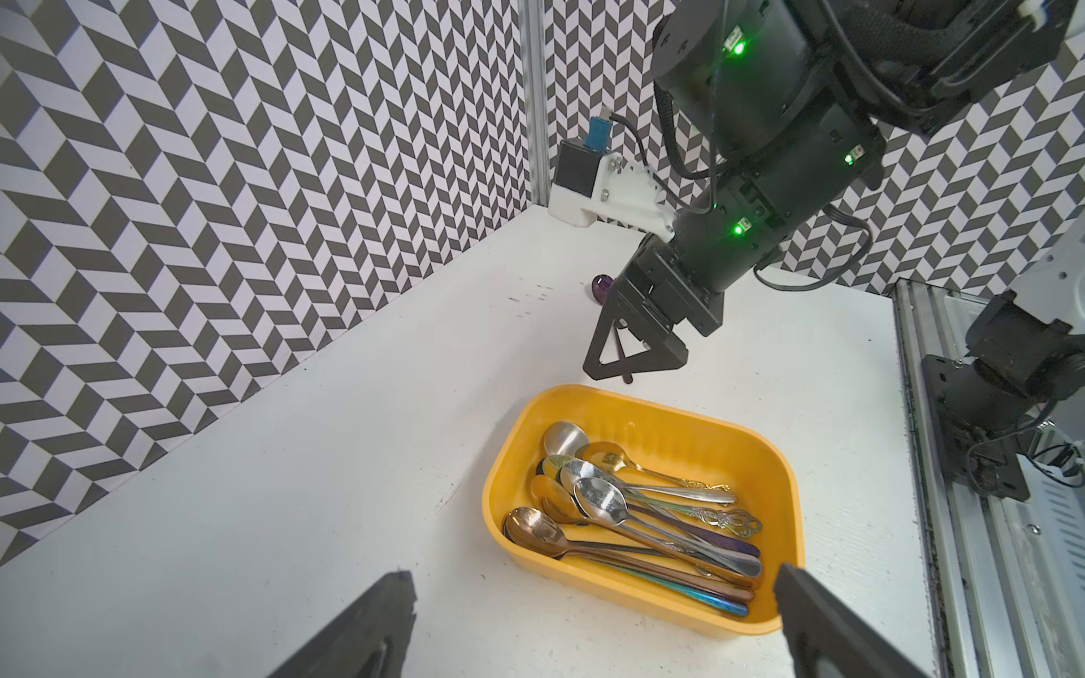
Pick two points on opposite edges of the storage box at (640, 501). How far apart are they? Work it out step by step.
True size ≈ 23.8 cm
Endpoints: (499, 454), (803, 557)
Size in the image = sqrt((803 - 499)^2 + (557 - 454)^2) = 321 px
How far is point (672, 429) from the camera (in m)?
0.364
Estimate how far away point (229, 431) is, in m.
0.417
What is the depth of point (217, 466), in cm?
38.9
